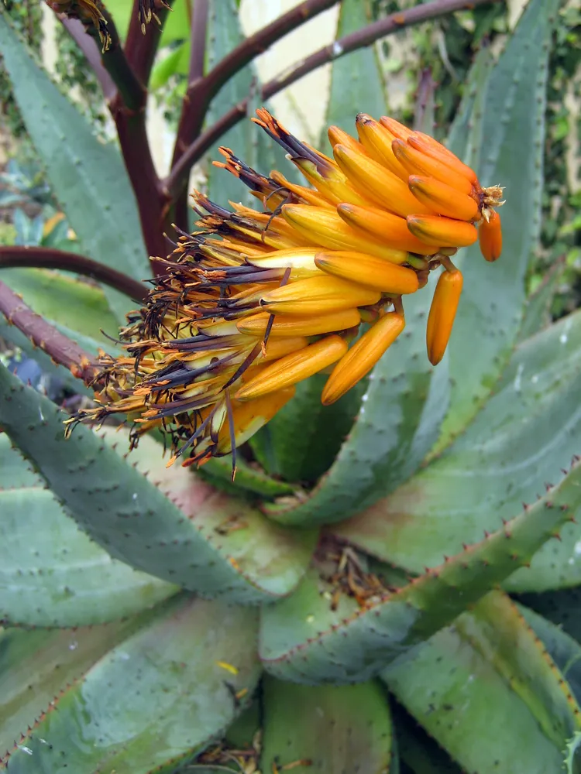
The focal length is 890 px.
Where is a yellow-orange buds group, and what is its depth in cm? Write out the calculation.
Pixel: (299, 282)
Opposite edges: (76, 419), (460, 162)
Size in pixels = √((460 − 76)² + (419 − 162)²) = 462 px
Physical size ≈ 13.7 cm
Distance from the camera = focal length × physical size / size in pixels = 890 × 13.7 / 462 = 26.4 cm
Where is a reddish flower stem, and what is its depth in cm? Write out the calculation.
Pixel: (128, 128)
Opposite edges: (108, 15), (163, 254)
Size in pixels = √((163 − 108)² + (254 − 15)²) = 245 px
Physical size ≈ 10.7 cm
Distance from the camera = focal length × physical size / size in pixels = 890 × 10.7 / 245 = 38.9 cm
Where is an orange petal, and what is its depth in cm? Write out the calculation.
Pixel: (335, 231)
Opposite edges: (283, 211), (405, 258)
Size in pixels = √((405 − 283)² + (258 − 211)²) = 131 px
Physical size ≈ 3.8 cm
Distance from the camera = focal length × physical size / size in pixels = 890 × 3.8 / 131 = 25.8 cm
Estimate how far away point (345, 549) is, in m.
0.478
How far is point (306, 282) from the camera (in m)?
0.254
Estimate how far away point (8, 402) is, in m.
0.288
